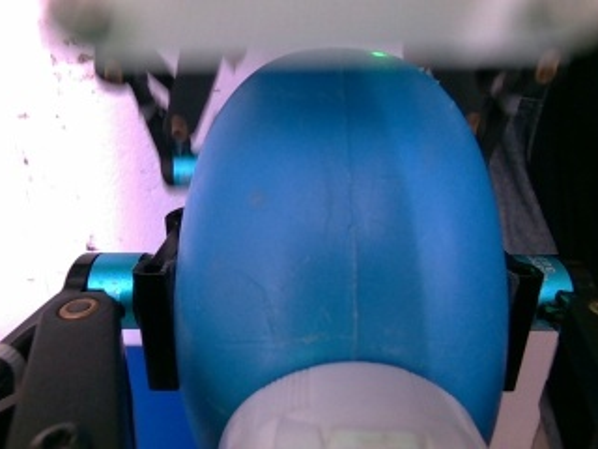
Range to the whitish cap at x=354, y=418? Tell me briefly. Write "absent" for anything that's not in the picture.
Roughly 5.1 centimeters.

How far is the surface at x=428, y=146 from where the picture was taken? Tell me briefly.
Roughly 7.3 centimeters.

how far between the surface at x=516, y=341 and the surface at x=55, y=341
Tell me briefly.
They're about 8.9 centimeters apart.

